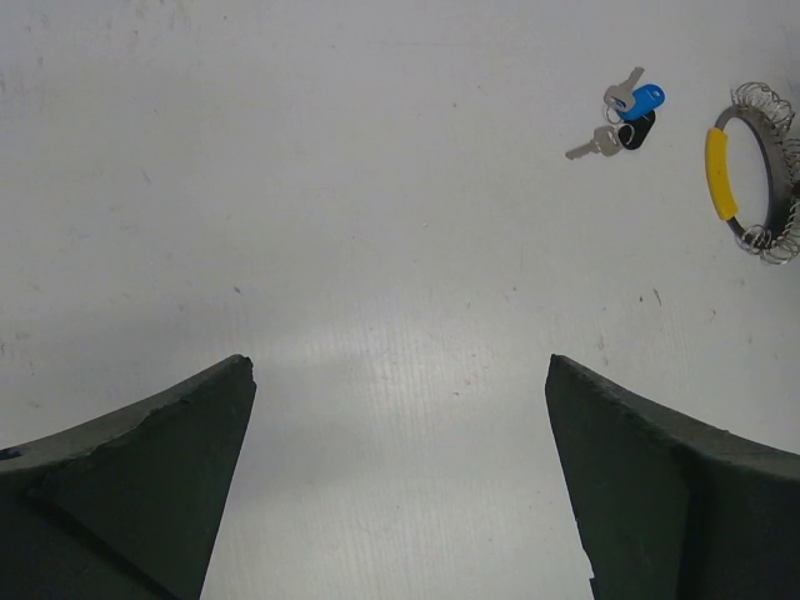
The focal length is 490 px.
A crop window starts centred on the image; to bring it closer to the black-tagged key at (631, 131), should it slide right or left? -> right
If a curtain were drawn across the photo starting from the right edge, would the small silver key at (604, 143) be hidden before the centre is? -> yes
